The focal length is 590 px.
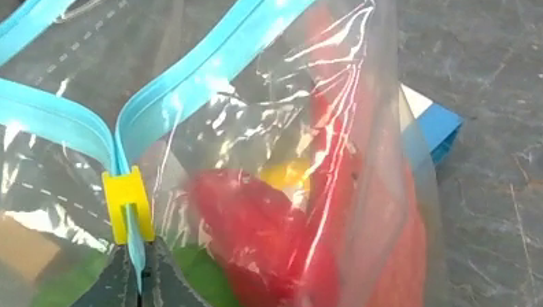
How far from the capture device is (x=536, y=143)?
392mm

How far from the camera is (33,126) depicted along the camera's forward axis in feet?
0.470

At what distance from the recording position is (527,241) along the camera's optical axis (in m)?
0.351

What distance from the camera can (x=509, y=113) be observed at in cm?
40.5

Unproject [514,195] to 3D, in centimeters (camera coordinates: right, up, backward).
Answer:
(13.4, -2.5, -36.9)

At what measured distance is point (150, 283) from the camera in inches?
4.26

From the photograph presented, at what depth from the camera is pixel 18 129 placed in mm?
148

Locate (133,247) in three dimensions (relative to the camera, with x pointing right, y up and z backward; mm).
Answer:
(-27, -19, -115)

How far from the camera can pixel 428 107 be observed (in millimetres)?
366

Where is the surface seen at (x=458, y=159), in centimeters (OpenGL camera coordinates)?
(10.8, -0.4, -38.3)

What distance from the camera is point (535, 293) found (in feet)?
1.089

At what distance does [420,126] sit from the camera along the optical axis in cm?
35.6
